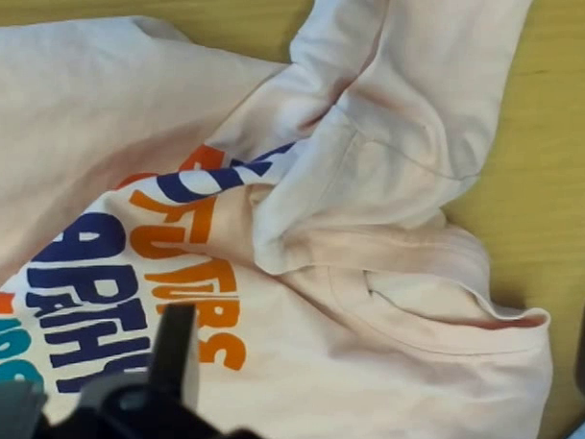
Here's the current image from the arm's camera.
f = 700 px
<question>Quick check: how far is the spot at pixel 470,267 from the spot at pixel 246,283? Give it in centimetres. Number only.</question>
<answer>11.4</answer>
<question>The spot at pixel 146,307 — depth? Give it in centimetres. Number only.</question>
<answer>34.0</answer>
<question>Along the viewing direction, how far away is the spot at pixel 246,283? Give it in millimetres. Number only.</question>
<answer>353</answer>
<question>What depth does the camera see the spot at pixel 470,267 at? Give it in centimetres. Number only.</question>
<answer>36.0</answer>
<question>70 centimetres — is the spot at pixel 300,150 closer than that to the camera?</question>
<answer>Yep.</answer>
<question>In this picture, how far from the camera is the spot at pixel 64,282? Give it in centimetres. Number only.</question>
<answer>32.7</answer>
